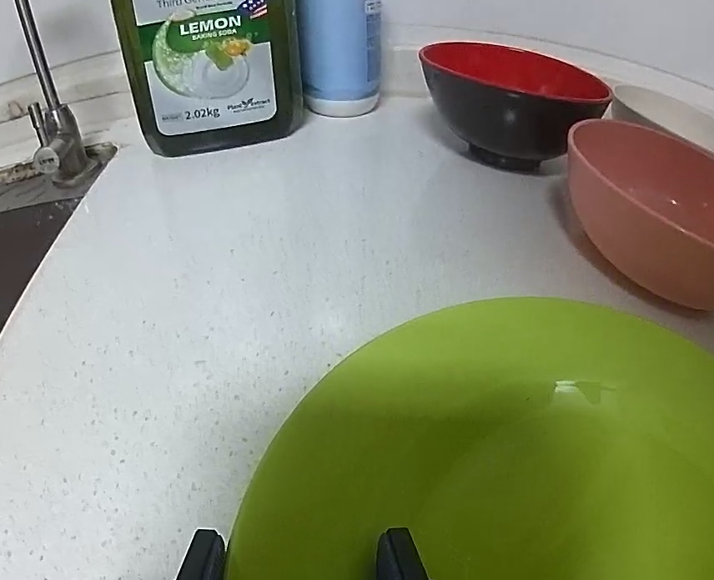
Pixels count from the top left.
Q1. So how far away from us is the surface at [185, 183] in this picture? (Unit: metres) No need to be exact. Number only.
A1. 0.29

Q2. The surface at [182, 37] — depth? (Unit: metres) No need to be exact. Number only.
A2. 0.26

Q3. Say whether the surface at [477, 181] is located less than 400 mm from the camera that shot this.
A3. yes

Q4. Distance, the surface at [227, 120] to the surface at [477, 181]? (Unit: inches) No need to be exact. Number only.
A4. 6

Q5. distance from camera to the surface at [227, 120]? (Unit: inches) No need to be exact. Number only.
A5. 12

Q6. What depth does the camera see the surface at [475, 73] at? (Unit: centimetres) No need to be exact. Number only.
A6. 33

